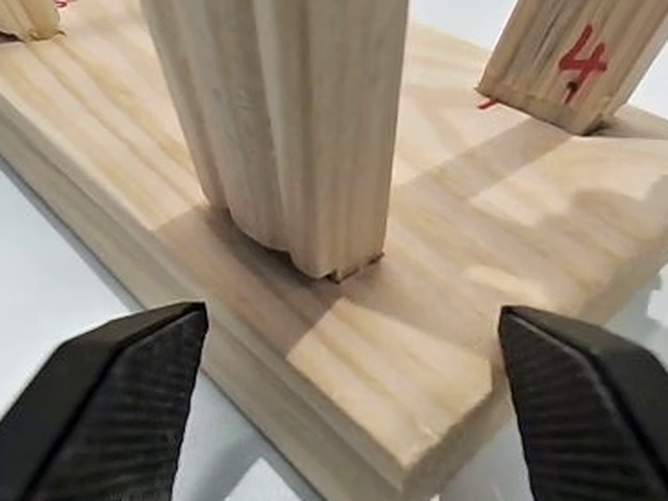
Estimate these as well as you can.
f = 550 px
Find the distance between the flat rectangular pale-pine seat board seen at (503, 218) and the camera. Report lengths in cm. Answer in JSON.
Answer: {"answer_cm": 13.3}
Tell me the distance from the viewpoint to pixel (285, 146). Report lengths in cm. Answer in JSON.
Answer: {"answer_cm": 9.1}
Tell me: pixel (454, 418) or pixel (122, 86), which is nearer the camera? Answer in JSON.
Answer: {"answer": "pixel (454, 418)"}
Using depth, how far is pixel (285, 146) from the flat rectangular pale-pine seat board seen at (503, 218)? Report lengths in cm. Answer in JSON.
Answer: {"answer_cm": 6.5}
